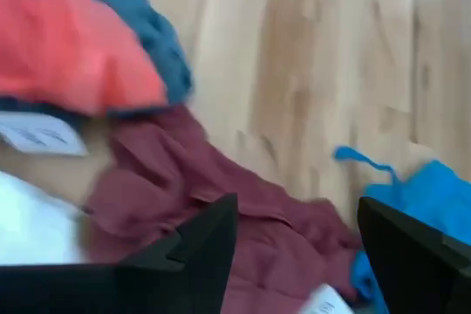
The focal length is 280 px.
Going to the small printed tag at x=38, y=133 and then back again, does the gripper move leftward first, in the camera's view? yes
Were the photo reflected across its vertical midline, where would the white garment at x=34, y=218 end up, left or right? right
Which half of the frame is the better place to drop a tool that must not touch the part of the white garment at x=34, y=218, right or left? right
